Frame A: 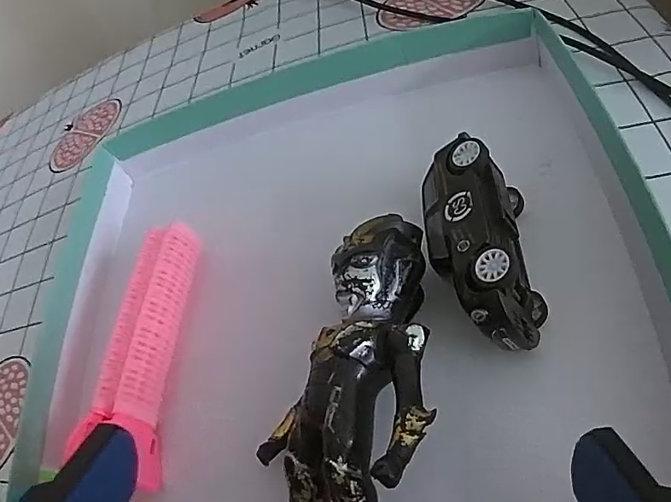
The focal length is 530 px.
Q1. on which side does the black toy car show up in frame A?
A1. right

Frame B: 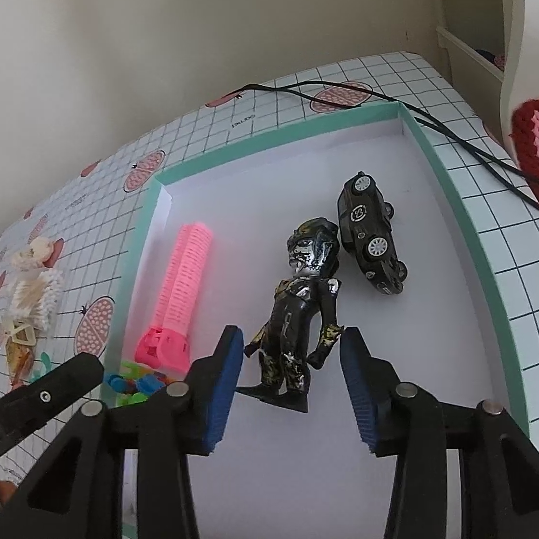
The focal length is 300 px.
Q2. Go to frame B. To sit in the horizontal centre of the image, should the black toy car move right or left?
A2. left

